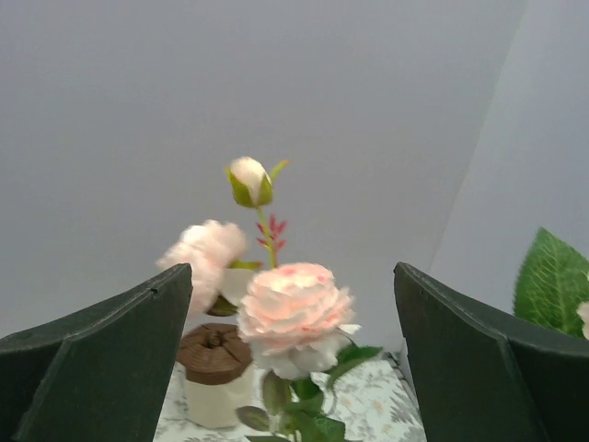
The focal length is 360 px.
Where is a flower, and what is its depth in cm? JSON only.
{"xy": [295, 315], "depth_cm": 21.0}
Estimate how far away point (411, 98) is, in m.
0.544
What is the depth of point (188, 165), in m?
0.516
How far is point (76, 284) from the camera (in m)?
0.552
